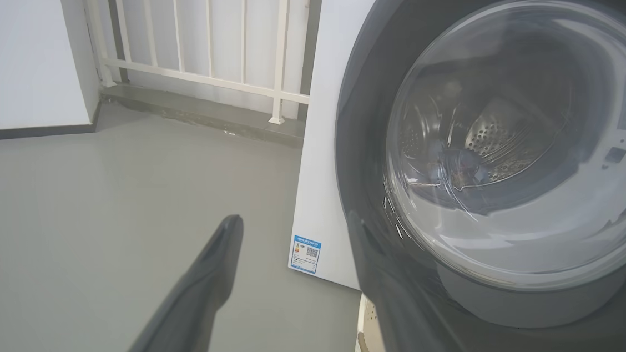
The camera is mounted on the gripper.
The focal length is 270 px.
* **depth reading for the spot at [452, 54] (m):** 0.4
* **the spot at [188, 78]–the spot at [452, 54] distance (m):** 1.2
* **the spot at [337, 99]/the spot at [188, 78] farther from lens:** spot at [188, 78]
